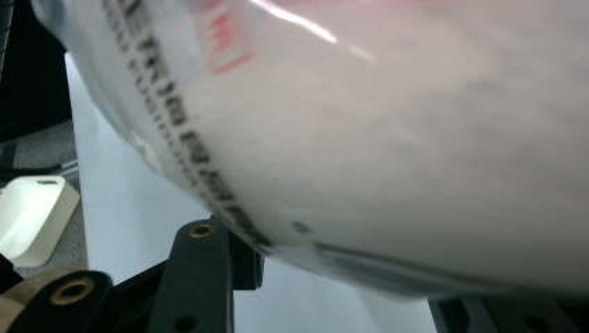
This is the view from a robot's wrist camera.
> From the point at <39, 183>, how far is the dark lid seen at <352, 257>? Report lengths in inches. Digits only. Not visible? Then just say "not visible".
not visible
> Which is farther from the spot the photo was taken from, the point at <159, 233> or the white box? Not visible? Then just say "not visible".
white box
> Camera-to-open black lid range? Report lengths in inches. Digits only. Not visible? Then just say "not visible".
not visible
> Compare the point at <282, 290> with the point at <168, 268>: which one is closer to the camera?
point at <168, 268>
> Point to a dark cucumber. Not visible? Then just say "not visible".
not visible
